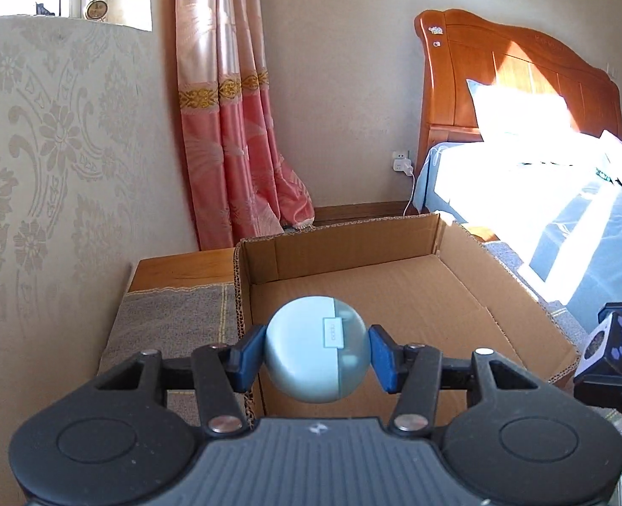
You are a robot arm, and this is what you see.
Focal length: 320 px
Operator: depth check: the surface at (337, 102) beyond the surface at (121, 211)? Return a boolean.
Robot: True
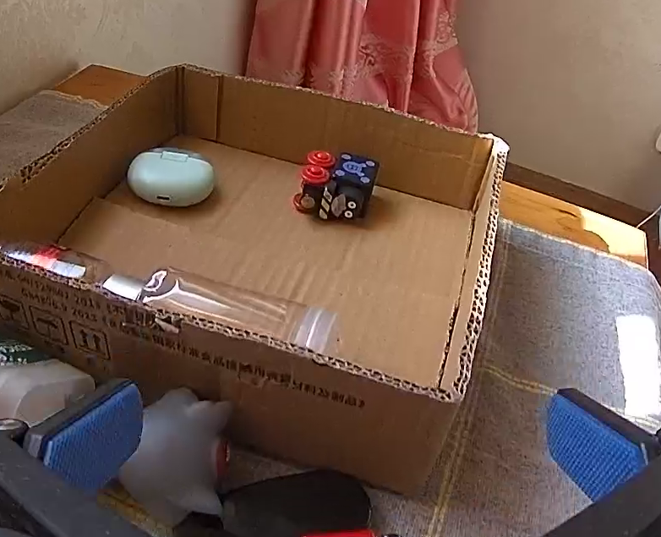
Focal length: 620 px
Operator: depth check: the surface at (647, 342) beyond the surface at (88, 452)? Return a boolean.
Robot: True
